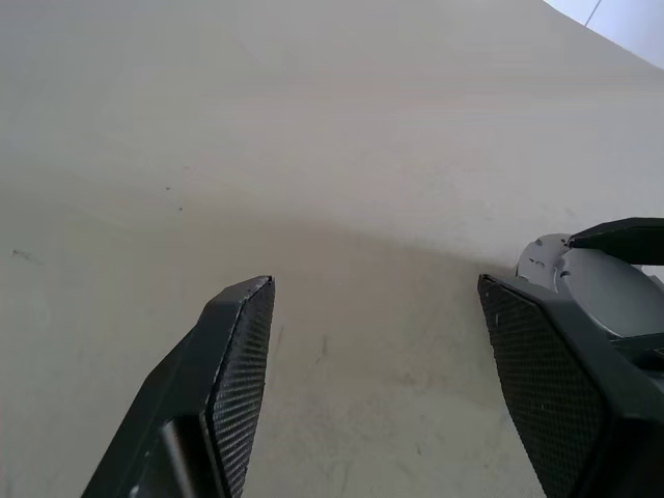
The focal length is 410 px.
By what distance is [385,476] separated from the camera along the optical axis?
0.526 feet

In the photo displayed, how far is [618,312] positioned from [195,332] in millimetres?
209

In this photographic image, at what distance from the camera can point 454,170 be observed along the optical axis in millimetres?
310

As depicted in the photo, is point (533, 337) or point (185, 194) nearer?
point (533, 337)

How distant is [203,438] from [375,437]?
0.126 metres

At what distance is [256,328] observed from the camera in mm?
87

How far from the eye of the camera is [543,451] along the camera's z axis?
73 millimetres

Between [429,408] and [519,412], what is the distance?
107 mm

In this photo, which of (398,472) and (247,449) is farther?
(398,472)

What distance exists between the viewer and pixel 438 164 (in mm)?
313

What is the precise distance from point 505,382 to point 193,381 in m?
0.066

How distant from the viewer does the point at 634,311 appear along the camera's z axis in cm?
20.0

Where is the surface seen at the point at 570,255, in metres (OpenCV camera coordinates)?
(0.127, 0.002, 0.217)

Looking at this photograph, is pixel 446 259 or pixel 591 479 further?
pixel 446 259

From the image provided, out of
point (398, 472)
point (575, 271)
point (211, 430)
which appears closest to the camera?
point (211, 430)

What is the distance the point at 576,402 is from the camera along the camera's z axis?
64mm

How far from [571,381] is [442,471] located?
4.75 inches

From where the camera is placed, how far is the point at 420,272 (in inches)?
9.30

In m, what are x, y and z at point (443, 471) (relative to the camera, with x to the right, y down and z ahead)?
(0.045, 0.089, 0.165)

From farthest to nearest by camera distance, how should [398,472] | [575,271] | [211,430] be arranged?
[575,271] → [398,472] → [211,430]

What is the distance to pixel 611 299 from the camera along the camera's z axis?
204 millimetres

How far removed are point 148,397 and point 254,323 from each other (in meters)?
0.027

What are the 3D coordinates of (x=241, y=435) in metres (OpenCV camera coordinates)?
(-0.016, 0.033, 0.072)
